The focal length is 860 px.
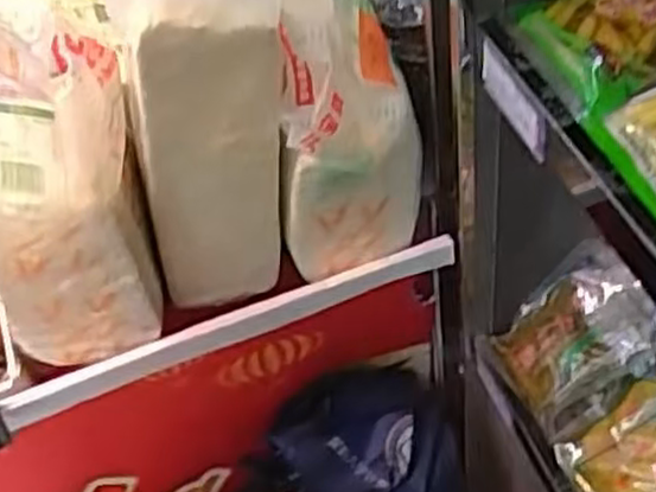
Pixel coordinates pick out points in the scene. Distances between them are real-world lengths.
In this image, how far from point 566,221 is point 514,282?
0.12 meters

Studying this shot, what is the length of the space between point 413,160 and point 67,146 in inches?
12.22

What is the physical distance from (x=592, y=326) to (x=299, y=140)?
435mm

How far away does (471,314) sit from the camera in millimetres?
1102

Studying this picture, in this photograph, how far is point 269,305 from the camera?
0.89 m

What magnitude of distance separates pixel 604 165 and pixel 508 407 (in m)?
0.50

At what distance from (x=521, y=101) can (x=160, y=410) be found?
563 millimetres

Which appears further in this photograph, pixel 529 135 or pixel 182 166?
pixel 182 166

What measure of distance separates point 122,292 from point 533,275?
0.48m

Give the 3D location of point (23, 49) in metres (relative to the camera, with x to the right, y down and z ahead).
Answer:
(-0.227, -0.148, 0.675)

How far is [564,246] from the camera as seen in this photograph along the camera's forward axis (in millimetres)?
988

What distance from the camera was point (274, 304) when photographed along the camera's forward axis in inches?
35.00

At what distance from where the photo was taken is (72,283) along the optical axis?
2.665 ft

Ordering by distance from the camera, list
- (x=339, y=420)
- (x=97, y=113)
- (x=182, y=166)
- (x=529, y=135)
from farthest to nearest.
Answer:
(x=339, y=420) > (x=182, y=166) > (x=97, y=113) > (x=529, y=135)

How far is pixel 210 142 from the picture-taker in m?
0.78

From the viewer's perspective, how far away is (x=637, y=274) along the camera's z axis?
961mm

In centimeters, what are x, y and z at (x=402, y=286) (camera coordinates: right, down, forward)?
(8.3, 4.4, 94.7)

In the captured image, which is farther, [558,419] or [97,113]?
[558,419]

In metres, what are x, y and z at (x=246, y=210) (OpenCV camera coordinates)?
(-0.077, -0.034, 0.842)

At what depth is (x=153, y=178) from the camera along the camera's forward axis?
816 millimetres

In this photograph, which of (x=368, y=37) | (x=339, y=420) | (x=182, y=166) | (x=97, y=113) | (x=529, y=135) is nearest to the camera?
(x=529, y=135)

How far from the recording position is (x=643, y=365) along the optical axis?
37.66 inches
